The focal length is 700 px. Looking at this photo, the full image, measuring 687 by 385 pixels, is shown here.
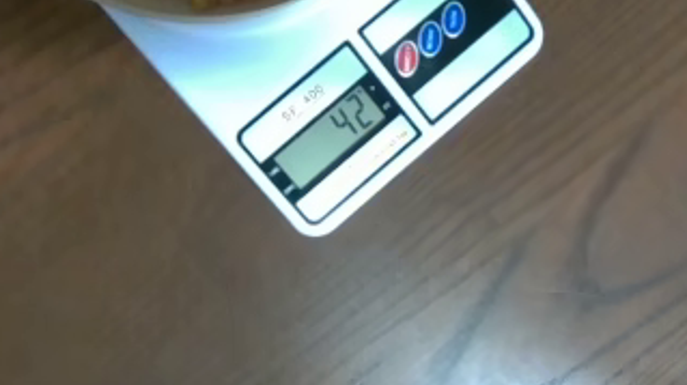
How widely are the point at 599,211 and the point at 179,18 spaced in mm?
226

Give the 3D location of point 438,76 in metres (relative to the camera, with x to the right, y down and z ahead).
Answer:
(0.044, -0.054, 0.328)

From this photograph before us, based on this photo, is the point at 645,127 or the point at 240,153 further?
the point at 645,127

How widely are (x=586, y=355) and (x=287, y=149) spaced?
7.18 inches

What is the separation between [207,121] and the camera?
315 millimetres

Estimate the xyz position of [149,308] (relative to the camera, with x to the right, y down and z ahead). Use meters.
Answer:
(-0.091, 0.055, 0.331)

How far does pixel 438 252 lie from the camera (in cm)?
34.2

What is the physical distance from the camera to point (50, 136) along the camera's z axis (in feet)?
1.081

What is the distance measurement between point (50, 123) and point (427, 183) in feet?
0.586

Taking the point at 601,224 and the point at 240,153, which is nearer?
the point at 240,153

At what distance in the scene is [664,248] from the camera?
351 mm

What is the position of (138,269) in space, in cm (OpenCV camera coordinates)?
(-9.6, 3.7, 33.1)

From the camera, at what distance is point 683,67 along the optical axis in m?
0.353

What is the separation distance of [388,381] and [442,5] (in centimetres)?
18.1

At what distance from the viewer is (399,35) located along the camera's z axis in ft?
1.063

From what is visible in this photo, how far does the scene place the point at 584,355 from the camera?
347 millimetres

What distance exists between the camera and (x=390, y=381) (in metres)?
0.339

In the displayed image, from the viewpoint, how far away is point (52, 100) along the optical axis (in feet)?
1.082

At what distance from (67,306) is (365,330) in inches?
5.52

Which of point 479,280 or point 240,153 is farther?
point 479,280

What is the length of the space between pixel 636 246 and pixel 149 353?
0.808 feet
